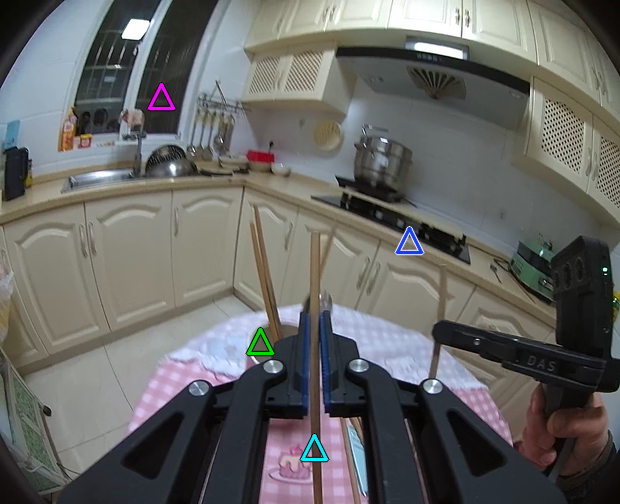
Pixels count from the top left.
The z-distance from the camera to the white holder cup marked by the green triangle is 9.5in.
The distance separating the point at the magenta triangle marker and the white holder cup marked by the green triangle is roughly 67.8in.
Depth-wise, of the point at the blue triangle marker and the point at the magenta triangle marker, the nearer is the point at the blue triangle marker.
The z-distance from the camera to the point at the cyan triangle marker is 3.7in.
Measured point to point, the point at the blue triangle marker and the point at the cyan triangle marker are 33.3in apart.
